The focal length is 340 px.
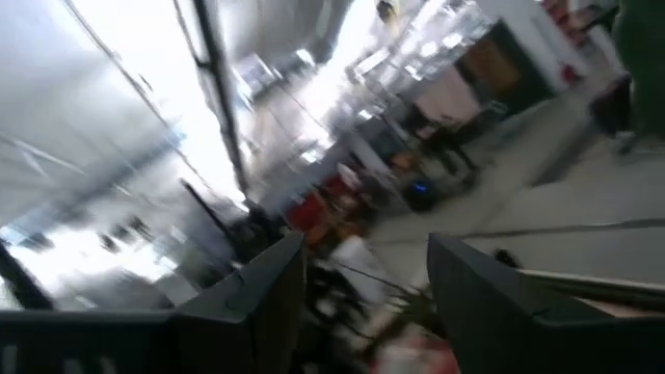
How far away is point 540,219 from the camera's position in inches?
101.04

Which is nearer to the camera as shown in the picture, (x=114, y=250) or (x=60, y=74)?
(x=60, y=74)

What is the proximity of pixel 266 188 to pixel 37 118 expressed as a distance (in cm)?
242.3

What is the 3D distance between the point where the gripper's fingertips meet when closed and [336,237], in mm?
4236

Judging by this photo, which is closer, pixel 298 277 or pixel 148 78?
pixel 298 277

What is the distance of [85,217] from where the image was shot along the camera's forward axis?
11.659ft

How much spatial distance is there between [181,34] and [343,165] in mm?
2461

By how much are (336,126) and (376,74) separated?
84.7 centimetres

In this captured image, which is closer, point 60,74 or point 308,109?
point 60,74

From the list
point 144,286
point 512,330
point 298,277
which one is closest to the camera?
point 512,330

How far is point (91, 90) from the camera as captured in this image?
2639 mm

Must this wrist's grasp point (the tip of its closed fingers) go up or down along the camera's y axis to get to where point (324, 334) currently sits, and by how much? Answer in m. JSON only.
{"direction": "down", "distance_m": 0.315}

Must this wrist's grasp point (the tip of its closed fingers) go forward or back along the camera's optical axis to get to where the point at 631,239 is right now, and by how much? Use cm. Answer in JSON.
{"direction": "forward", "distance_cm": 172.9}

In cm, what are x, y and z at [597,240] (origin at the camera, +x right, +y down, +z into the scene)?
(159.2, 31.5, 200.3)

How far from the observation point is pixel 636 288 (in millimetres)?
405

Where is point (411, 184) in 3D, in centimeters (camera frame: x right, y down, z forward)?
(102.2, -5.1, 439.6)

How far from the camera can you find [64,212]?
11.214ft

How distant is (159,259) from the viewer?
12.031ft

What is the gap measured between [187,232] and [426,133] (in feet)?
10.354

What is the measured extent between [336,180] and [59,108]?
293.6cm

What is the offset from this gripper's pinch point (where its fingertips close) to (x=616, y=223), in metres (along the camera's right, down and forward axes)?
(1.684, 0.195, 1.881)

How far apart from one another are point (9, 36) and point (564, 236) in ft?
12.409

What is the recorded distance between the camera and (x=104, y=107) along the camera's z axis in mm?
2819

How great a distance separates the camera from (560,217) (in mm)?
2428

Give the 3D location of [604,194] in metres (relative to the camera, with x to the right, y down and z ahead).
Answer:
(1.884, 0.045, 2.317)

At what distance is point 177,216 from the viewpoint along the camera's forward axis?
12.522 ft

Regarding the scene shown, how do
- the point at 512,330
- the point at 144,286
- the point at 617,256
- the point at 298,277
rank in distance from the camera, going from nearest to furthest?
1. the point at 512,330
2. the point at 298,277
3. the point at 617,256
4. the point at 144,286
